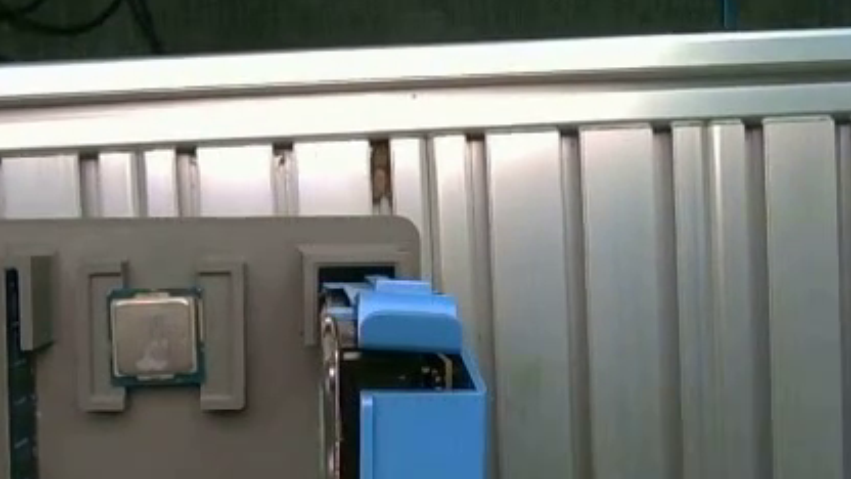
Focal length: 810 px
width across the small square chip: 34 mm
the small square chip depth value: 315 mm
